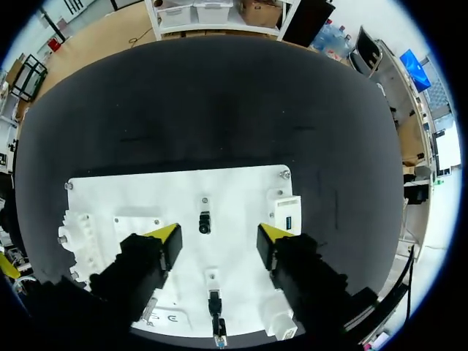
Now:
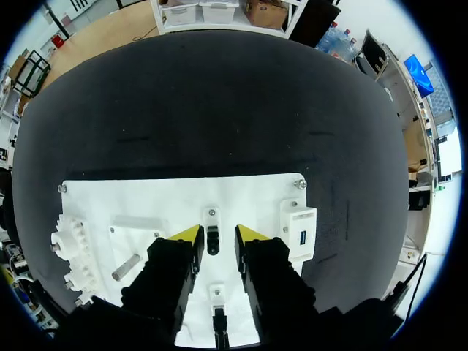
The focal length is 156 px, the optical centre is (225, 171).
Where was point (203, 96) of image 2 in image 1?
[196, 98]
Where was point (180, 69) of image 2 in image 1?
[174, 73]
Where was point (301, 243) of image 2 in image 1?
[287, 229]
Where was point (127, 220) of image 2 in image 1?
[130, 211]
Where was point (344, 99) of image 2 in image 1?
[331, 95]
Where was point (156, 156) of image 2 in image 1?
[155, 152]
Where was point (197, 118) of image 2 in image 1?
[190, 117]
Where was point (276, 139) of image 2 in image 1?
[262, 134]
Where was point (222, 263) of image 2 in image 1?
[216, 248]
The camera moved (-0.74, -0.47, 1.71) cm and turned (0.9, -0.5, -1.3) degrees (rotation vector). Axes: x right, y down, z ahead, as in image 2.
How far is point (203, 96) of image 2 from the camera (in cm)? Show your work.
Match in image 1: (196, 98)
Lens distortion: too large to triangulate
Depth ≈ 14.4 cm
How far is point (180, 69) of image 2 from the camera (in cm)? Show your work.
Match in image 1: (174, 73)
Lens distortion: too large to triangulate
Depth ≈ 14.6 cm
